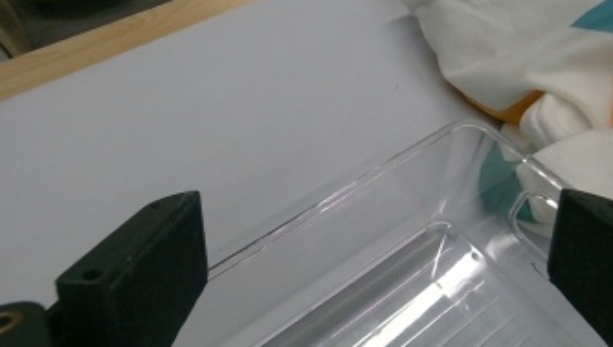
[request] what is distance between the spot at pixel [13, 0] and the spot at pixel [562, 144]
Give it in m. Return JSON.
[reply] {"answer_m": 1.997}
[request] Please report the distance between the lens and the spot at pixel [450, 81]. Give it in m. Return JSON.
[reply] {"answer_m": 0.270}
[request] Between the spot at pixel [13, 0] and the spot at pixel [562, 144], which is at greater depth? Return JSON.
[reply] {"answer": "spot at pixel [13, 0]"}
[request] Straight-line distance, the spot at pixel [323, 279] to the spot at pixel [534, 241], in m? Return JSON.
[reply] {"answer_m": 0.106}
[request] How far is the spot at pixel [564, 142] from where the picture was taken, in m? Return JSON.
[reply] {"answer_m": 0.193}
[request] How far does the camera sit from the spot at pixel [323, 279], in m? Return JSON.
[reply] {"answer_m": 0.201}
[request] What distance separates the spot at pixel [492, 235] from the camera, in m? Return JSON.
[reply] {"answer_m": 0.205}
